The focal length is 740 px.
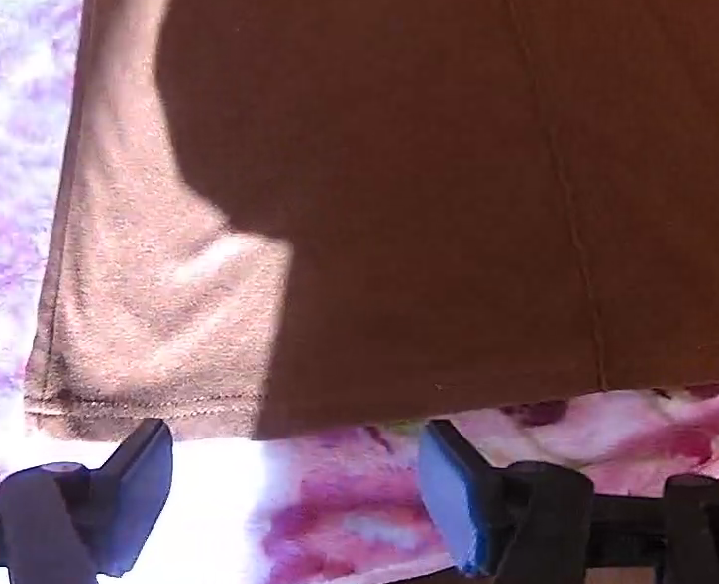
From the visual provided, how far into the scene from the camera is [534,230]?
12.15 inches

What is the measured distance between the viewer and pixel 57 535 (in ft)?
0.260

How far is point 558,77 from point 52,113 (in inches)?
9.44

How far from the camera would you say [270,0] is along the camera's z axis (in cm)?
34.0

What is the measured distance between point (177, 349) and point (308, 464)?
0.068 metres

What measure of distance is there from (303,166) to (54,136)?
0.117 m

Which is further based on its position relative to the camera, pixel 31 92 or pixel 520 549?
pixel 31 92

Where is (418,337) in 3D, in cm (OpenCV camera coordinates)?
(2.3, 1.8, 29.3)

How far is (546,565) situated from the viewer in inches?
3.07

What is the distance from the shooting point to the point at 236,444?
0.910 ft

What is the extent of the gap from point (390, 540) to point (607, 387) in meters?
0.107

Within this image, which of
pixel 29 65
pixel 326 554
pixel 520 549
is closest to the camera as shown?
pixel 520 549

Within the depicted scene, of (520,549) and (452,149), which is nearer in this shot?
(520,549)

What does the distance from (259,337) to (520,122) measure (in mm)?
151

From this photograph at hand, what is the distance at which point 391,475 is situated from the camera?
27.7cm

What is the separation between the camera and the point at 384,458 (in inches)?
10.96

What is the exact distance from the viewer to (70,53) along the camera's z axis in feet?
1.079

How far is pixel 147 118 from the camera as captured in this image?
316 millimetres

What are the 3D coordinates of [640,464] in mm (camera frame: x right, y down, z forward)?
(120, 73, 292)

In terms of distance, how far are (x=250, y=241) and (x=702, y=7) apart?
0.277m

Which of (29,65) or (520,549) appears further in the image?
(29,65)

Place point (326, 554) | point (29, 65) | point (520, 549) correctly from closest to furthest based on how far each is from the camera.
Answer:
point (520, 549) → point (326, 554) → point (29, 65)

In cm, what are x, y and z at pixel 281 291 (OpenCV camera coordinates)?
(-3.1, 0.0, 29.5)
